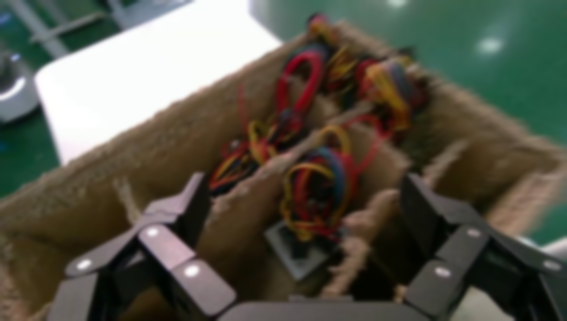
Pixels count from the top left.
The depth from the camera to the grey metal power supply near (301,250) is 338 mm.
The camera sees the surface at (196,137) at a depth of 298 mm.
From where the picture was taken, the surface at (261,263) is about 350 mm away.
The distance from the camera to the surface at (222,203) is 259 mm.
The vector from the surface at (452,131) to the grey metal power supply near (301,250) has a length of 200 mm.
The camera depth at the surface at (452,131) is 266 mm.
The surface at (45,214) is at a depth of 260 mm.
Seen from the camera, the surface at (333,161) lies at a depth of 269 mm.
